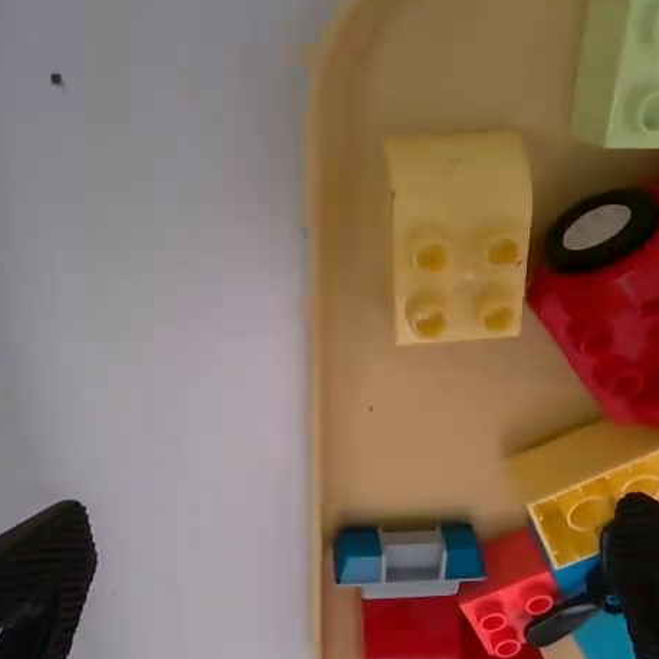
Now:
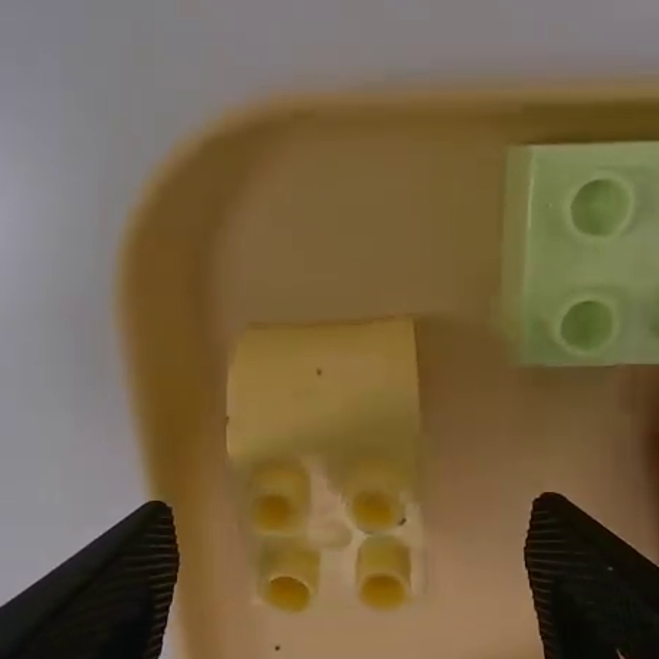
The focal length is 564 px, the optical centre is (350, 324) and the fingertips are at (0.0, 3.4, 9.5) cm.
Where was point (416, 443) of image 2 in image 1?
[529, 211]
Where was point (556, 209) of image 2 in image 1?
[646, 25]
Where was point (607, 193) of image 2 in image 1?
out of view
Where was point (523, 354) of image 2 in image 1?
[607, 140]
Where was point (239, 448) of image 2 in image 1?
[402, 212]
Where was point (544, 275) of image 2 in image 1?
[634, 75]
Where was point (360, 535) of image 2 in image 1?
[490, 274]
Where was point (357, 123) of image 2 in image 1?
out of view
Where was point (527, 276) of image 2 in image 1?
[620, 77]
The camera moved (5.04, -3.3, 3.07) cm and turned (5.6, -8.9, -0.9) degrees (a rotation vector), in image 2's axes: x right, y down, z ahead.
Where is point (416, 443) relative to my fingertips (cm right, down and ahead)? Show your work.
Same point in image 1: (529, 211)
Lens distortion: small
With the camera's turn undone = (529, 211) rotated by (-5.6, 8.9, 0.9) degrees = (629, 266)
Parallax in x = 629 − 416 = 213 px
Pixels from centre = 629 − 350 = 279 px
Depth = (focal length × move right − pixels from centre × move ahead) / parallax = (564 × 5.04 − 279 × 3.07) / 213 = (2842.56 − 856.53) / 213 = 1986.03 / 213 = 9.3 cm
Right of the camera = (x − centre x) × depth / focal length = (416 − 350) × 9.3 / 564 = 1.1 cm
Down from the camera = (y − centre y) × depth / focal length = (443 − 324) × 9.3 / 564 = 2.0 cm
Offset = (right, down, depth) − fingertips = (1.1, 2.0, 9.3) − (0.0, 3.4, 9.5) = (1.1, -1.4, -0.2) cm
If I closed now, would that point be between the fingertips? maybe
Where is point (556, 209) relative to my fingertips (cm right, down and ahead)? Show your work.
Same point in image 1: (646, 25)
Lens distortion: small
With the camera's turn undone = (646, 25) rotated by (-5.6, 8.9, 0.9) degrees = (755, 72)
Parallax in x = 755 − 556 = 199 px
Pixels from centre = 755 − 350 = 405 px
Depth = (focal length × move right − pixels from centre × move ahead) / parallax = (564 × 5.04 − 405 × 3.07) / 199 = (2842.56 − 1243.35) / 199 = 1599.21 / 199 = 8.0 cm
Right of the camera = (x − centre x) × depth / focal length = (556 − 350) × 8.0 / 564 = 2.9 cm
Down from the camera = (y − centre y) × depth / focal length = (209 − 324) × 8.0 / 564 = -1.6 cm
Offset = (right, down, depth) − fingertips = (2.9, -1.6, 8.0) − (0.0, 3.4, 9.5) = (2.9, -5.0, -1.5) cm
If I closed now, would that point be between the fingertips? no
